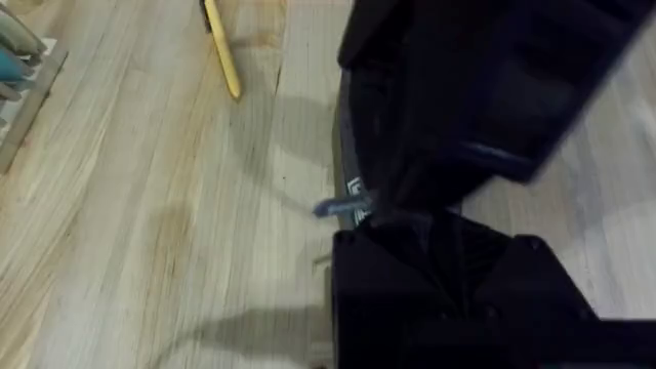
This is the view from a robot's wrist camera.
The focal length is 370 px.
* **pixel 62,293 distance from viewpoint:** 25.8 cm
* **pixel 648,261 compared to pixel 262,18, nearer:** Pixel 648,261
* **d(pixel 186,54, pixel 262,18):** 7.8 cm
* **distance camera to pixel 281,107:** 31.0 cm
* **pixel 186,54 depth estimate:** 33.4 cm
